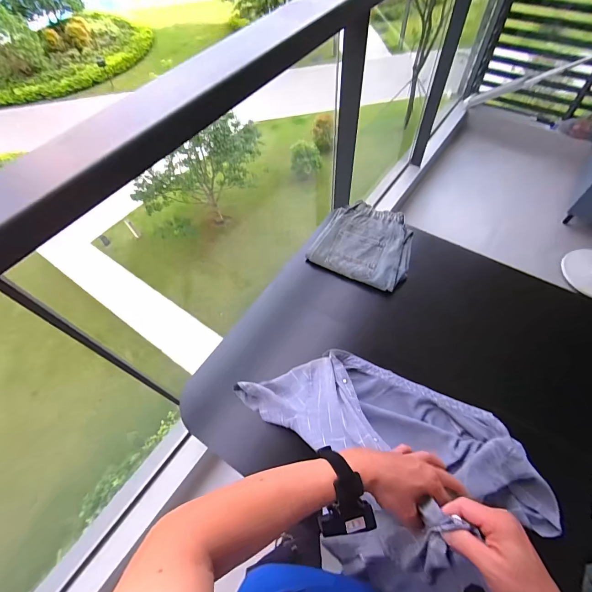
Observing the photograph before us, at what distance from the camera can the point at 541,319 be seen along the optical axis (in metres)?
1.073

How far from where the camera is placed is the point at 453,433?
29.92 inches

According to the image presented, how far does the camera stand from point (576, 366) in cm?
101.8

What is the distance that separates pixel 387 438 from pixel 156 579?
63.1cm

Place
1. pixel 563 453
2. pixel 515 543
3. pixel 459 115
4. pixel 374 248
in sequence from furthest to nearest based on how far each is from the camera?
pixel 459 115 > pixel 563 453 > pixel 374 248 > pixel 515 543

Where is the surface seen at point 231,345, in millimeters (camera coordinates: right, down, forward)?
(-203, 154, 1007)

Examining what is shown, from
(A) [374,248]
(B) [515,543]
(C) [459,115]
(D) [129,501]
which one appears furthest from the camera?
(C) [459,115]

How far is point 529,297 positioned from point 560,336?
0.492 feet

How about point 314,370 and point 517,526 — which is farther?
point 314,370

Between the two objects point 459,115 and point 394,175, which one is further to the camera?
point 459,115

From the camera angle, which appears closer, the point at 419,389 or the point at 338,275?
the point at 419,389

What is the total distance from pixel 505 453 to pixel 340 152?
3.371 feet

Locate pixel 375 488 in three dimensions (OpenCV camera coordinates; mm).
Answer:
(103, 248, 414)

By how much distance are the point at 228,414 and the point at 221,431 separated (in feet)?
0.280

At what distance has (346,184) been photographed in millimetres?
1262

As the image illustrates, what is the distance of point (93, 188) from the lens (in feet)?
1.526

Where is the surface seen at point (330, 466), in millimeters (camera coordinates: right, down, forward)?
(44, 215, 405)

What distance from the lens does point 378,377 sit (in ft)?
2.681

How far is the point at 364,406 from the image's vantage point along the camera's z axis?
0.808 m

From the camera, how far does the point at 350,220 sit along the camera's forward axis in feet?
3.459

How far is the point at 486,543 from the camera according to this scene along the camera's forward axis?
360 mm

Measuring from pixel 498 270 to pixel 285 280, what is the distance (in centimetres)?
72.4

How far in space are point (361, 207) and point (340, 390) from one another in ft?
2.012
